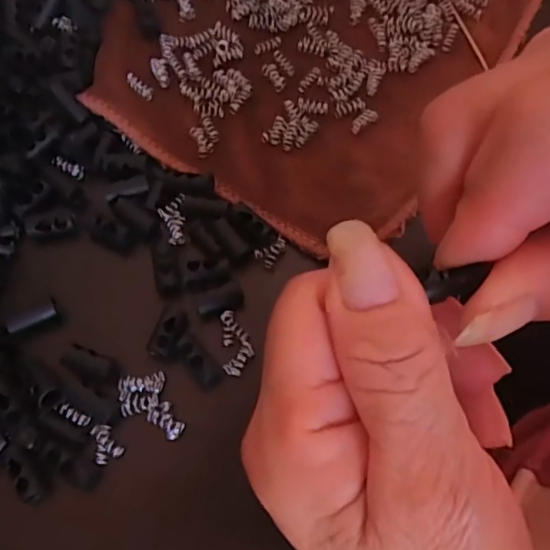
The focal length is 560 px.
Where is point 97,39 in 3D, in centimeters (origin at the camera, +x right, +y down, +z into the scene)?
(-8.2, -10.9, 25.7)

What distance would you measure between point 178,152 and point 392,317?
0.149 metres

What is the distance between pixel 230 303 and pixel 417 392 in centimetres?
10.6

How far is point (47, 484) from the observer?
0.184 meters

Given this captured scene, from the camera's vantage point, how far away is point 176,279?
0.211 m

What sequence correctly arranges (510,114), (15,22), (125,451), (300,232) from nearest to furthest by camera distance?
(510,114) < (125,451) < (300,232) < (15,22)

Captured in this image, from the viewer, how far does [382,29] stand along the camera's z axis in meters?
0.266

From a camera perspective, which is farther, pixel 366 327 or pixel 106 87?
pixel 106 87

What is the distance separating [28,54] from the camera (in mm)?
242

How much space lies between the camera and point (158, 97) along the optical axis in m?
0.250

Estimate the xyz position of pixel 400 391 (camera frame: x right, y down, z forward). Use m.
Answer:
(0.026, 0.024, 0.117)

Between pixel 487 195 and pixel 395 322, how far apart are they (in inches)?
1.31

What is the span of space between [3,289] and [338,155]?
0.481 ft

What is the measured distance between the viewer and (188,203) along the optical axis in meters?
0.224

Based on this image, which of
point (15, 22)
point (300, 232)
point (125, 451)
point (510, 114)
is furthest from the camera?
point (15, 22)

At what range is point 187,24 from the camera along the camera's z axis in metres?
0.271

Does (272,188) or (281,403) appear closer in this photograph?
(281,403)

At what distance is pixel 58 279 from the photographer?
0.737 ft

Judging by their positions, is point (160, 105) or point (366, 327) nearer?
point (366, 327)

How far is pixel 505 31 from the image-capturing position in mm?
269

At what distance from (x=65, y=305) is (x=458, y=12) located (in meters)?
0.229

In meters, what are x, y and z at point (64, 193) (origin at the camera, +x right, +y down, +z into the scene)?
(-0.086, -0.033, 0.228)

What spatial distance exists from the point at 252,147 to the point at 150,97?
54 millimetres
